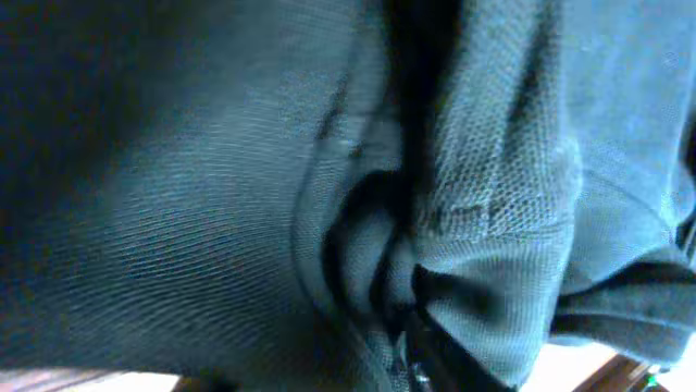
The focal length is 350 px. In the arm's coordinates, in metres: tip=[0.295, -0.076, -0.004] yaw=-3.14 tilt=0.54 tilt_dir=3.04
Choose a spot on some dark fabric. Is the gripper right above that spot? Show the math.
Dark fabric: at (300, 168)
Where the gripper would land: (333, 304)
Error right in the image ≈ -0.001 m
Error up in the image ≈ 0.037 m
Image right, in the arm's axes = (cos(yaw), sin(yaw)) = (cos(-3.14), sin(-3.14)) = (-1.000, -0.002)
Image up, in the arm's axes = (-sin(yaw), cos(yaw)) = (0.002, -1.000)
Move = error right * image right + error up * image up = -0.001 * (-1.000, -0.002) + 0.037 * (0.002, -1.000) = (0.001, -0.037) m
Target = tip + move = (0.295, -0.076) + (0.001, -0.037) = (0.296, -0.113) m
Length of the move = sqrt(0.001^2 + (-0.037)^2) = 0.037 m
Lined up (within 0.02 m)? 0.037 >= 0.02, so no
